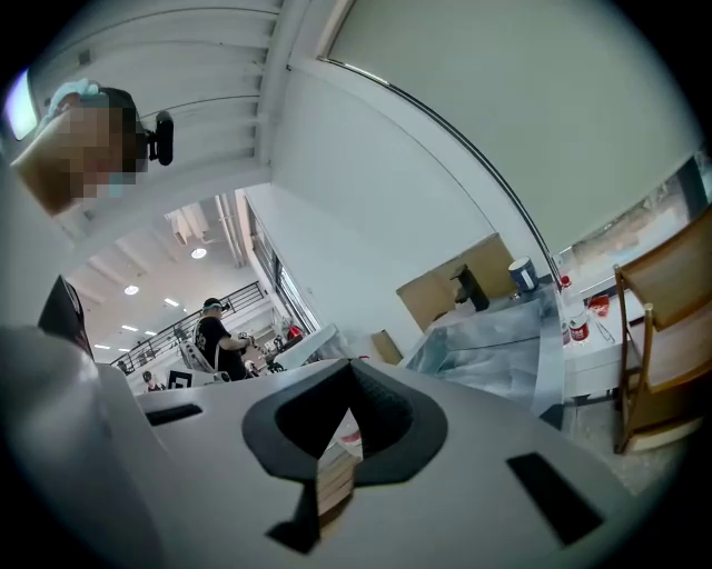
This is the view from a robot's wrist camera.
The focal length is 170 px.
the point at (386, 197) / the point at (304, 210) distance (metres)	0.90
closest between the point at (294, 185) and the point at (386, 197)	point at (386, 197)
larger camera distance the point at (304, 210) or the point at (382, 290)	point at (304, 210)
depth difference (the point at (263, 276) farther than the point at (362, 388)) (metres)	5.62
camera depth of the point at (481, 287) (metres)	0.56
